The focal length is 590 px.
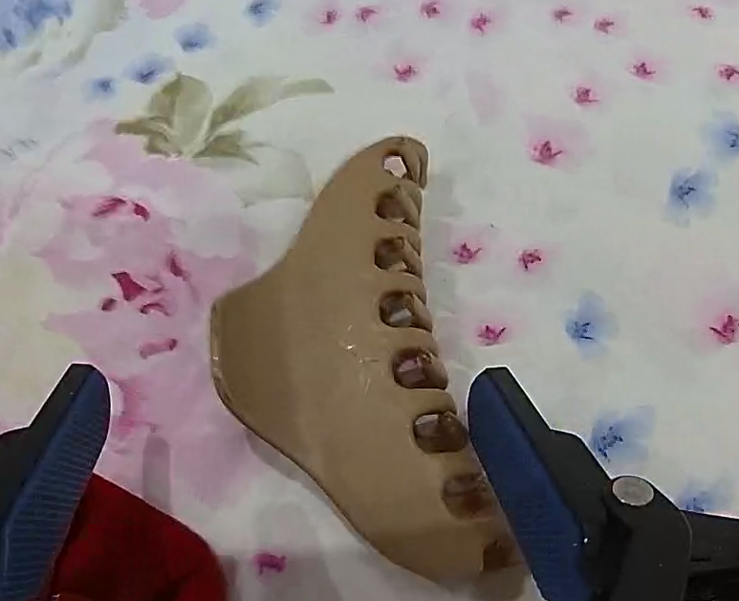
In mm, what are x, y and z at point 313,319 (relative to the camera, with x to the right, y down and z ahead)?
(-13, 4, 138)

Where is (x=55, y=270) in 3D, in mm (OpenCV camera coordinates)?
(-105, -8, 179)

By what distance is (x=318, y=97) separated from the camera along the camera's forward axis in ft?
0.619

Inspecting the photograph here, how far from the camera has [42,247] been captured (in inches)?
7.20

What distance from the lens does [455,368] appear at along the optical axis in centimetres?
14.9

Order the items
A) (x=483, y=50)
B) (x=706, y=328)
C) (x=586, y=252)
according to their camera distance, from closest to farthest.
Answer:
(x=706, y=328), (x=586, y=252), (x=483, y=50)

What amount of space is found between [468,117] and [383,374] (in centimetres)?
9.0

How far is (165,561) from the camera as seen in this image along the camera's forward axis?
0.435 ft

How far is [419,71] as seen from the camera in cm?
18.4

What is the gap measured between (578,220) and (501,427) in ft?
0.241

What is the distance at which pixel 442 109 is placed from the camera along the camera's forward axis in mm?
178

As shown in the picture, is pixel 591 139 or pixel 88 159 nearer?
pixel 591 139

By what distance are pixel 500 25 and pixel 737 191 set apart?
97 millimetres

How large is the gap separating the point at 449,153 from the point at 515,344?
0.206 feet

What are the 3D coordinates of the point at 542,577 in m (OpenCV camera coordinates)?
(0.028, 0.043, 0.082)

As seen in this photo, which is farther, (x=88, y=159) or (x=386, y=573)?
(x=88, y=159)

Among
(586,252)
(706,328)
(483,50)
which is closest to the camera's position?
(706,328)

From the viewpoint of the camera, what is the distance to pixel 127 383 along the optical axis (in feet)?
0.530

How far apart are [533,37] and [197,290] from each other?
0.136 metres

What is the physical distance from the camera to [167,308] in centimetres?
17.1

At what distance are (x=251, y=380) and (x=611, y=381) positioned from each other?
3.34 inches

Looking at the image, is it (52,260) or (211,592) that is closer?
(211,592)

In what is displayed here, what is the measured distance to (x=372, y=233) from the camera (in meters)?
0.147
